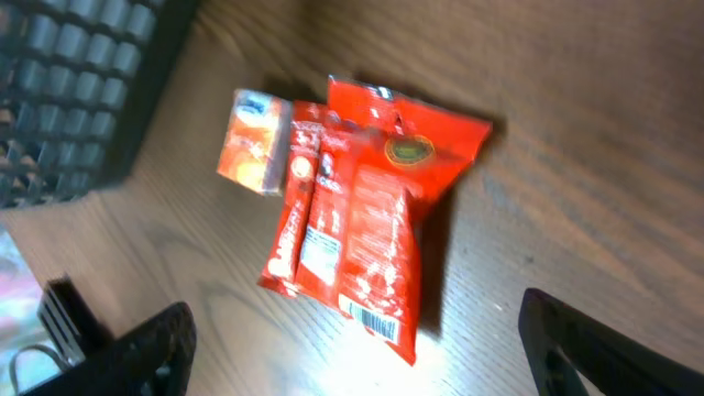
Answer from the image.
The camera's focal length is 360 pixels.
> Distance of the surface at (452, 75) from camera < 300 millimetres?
yes
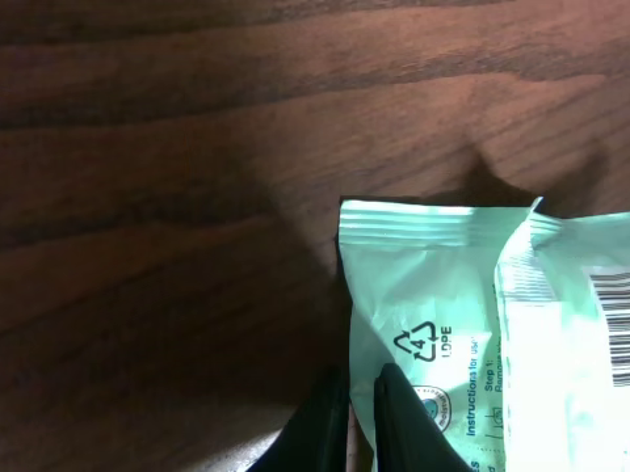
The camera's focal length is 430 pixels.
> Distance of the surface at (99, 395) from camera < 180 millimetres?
yes
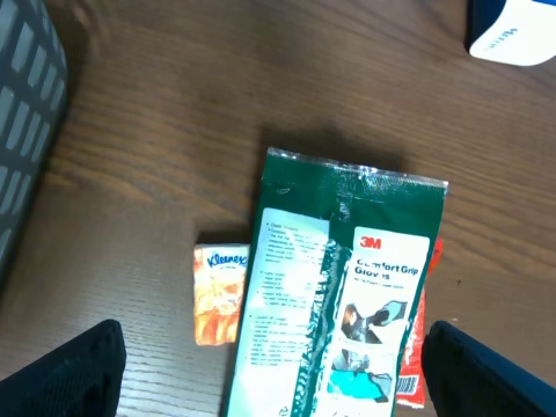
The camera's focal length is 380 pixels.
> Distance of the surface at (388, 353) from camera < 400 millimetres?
yes
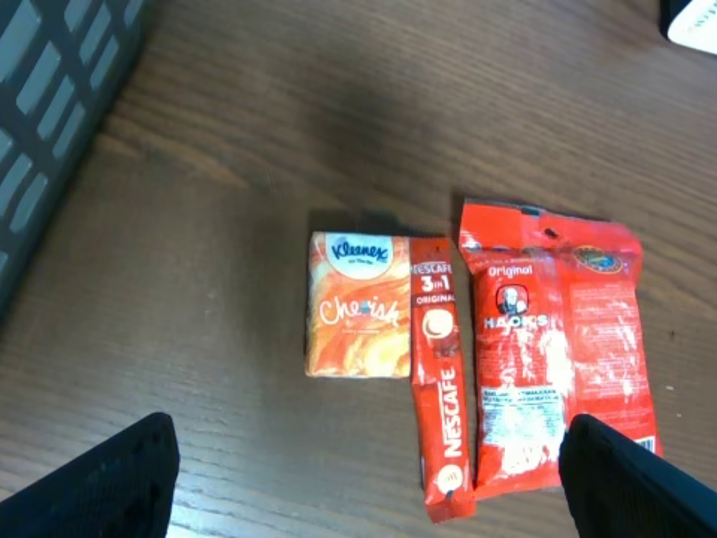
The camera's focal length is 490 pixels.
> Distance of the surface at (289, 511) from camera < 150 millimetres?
no
